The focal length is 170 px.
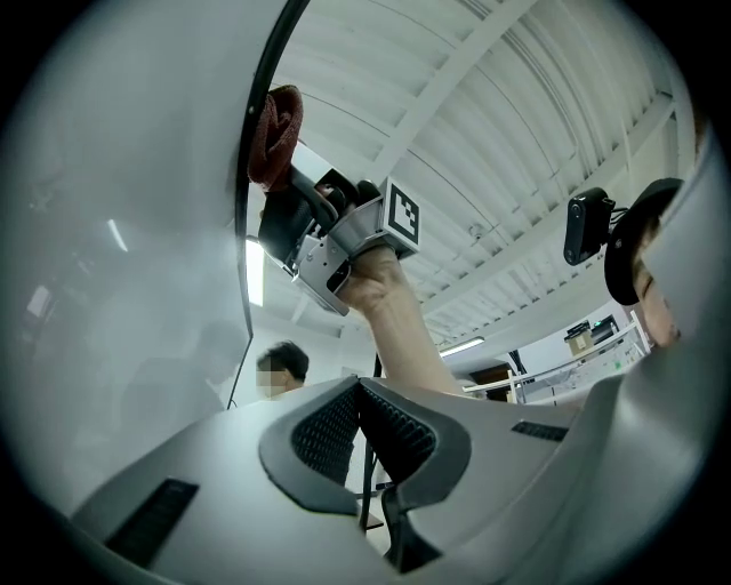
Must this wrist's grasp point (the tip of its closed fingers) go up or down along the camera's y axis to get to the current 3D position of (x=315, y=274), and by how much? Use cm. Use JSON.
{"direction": "up", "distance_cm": 6.8}

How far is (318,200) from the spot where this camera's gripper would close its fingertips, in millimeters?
155

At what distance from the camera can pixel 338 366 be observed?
2700 mm

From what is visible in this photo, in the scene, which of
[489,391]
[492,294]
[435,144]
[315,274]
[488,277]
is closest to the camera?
[315,274]

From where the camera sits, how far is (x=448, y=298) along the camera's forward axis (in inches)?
78.41

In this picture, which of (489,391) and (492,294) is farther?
(489,391)

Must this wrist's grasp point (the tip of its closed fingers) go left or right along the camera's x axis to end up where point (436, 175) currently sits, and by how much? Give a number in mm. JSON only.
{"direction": "right", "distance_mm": 529}

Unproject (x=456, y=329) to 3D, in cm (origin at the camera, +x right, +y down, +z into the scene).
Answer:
(176.6, 73.3, 293.0)

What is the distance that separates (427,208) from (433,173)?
28.8 centimetres

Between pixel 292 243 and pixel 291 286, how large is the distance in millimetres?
2343

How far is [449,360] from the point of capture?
3.50 metres

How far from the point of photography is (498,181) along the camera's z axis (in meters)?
0.95

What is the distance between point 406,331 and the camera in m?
0.18

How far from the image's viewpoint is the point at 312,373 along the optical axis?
2549 mm

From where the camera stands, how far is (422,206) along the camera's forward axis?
124.9 centimetres

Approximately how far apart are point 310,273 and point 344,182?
0.10m

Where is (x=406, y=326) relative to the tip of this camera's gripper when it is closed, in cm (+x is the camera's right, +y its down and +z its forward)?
(4.1, -1.4, 7.3)

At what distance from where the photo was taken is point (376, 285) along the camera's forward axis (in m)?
0.18

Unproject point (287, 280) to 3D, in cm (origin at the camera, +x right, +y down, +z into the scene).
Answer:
(-100.8, -13.4, 224.5)

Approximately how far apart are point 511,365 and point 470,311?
3.43m

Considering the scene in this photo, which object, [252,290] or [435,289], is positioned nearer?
[252,290]

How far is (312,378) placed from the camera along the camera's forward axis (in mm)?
2502

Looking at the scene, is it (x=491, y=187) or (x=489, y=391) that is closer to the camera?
(x=491, y=187)

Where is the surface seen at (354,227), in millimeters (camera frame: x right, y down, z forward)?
(-6, -59, 158)

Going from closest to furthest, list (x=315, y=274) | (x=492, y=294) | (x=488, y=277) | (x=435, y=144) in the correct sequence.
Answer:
1. (x=315, y=274)
2. (x=435, y=144)
3. (x=488, y=277)
4. (x=492, y=294)

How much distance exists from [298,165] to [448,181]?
1.33 meters
